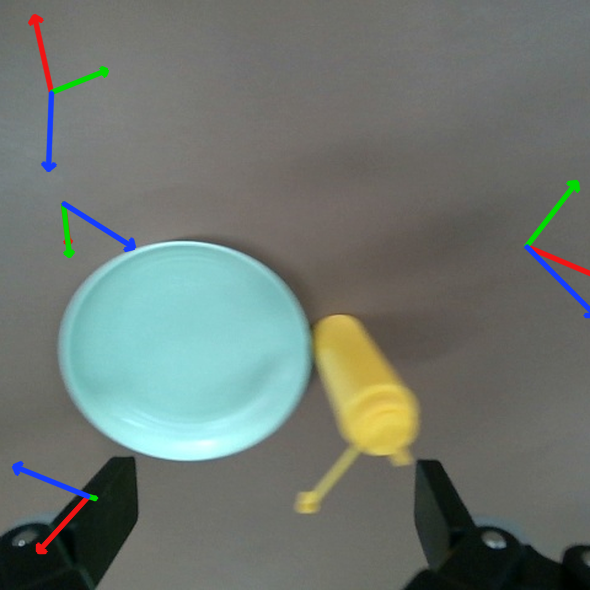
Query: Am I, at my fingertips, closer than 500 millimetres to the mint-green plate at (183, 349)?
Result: yep
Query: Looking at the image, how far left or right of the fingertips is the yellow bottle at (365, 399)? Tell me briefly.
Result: Just about 45 millimetres right.
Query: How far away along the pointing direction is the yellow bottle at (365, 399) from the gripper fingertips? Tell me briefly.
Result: 134 millimetres in the pointing direction.
